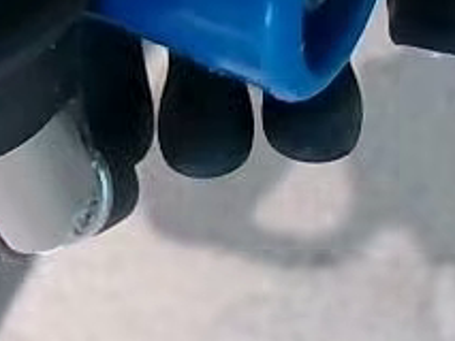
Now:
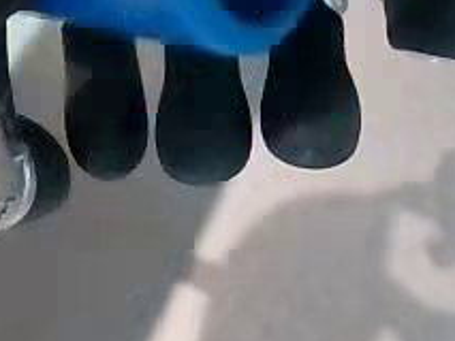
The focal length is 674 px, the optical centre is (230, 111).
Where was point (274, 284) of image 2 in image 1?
hidden
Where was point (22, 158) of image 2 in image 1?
on the gripper
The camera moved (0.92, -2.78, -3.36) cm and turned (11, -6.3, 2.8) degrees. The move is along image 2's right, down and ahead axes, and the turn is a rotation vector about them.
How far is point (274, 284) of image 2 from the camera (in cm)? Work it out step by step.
Match in image 1: hidden, so can't triangulate
Estimated depth ≈ 50.9 cm
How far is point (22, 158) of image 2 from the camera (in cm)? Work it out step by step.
Match in image 1: it moves with the camera, so can't triangulate
Estimated depth ≈ 10.8 cm
